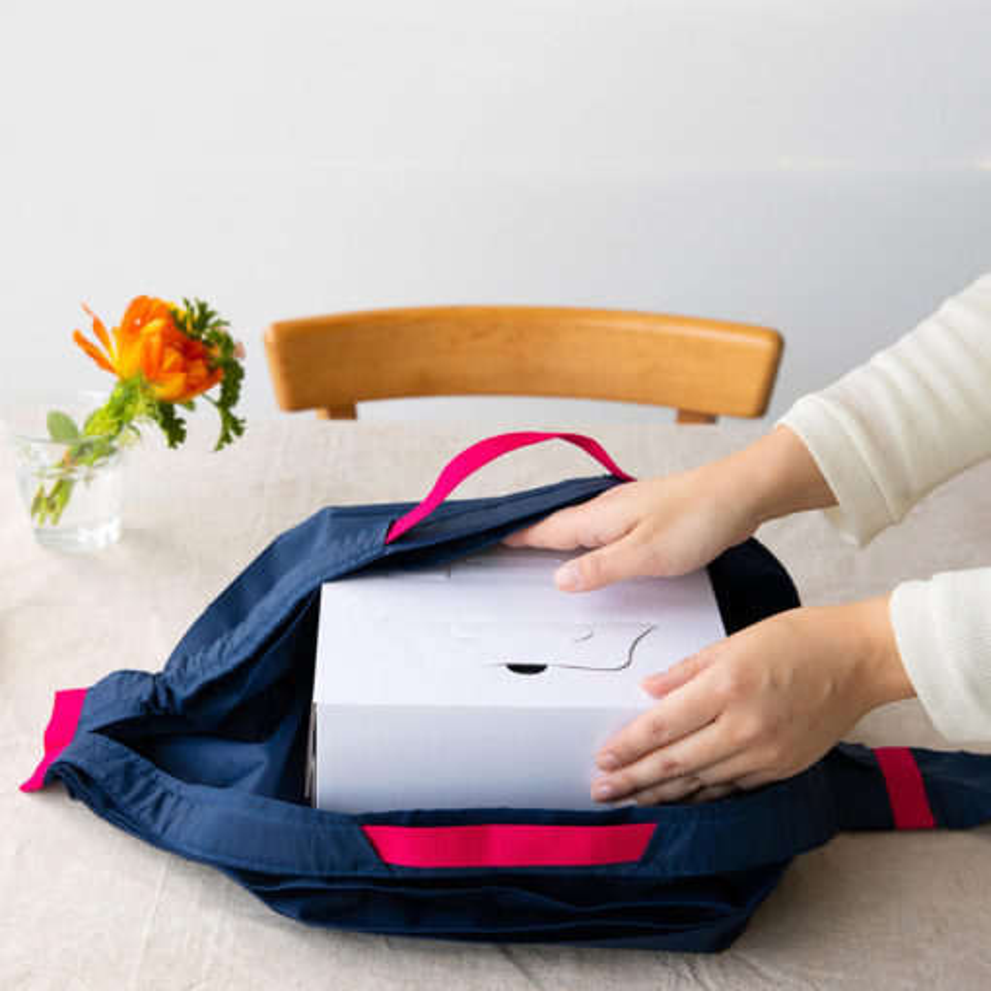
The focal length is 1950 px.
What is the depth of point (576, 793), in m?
0.979
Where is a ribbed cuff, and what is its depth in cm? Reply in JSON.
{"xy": [840, 469], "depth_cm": 110.1}
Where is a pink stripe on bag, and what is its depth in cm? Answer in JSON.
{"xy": [510, 846], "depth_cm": 95.2}
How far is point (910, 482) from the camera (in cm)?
111.8
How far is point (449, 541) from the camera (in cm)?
104.0
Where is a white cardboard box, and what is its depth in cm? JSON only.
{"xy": [486, 679], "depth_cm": 96.8}
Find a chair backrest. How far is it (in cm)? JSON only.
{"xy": [521, 358], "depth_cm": 152.9}
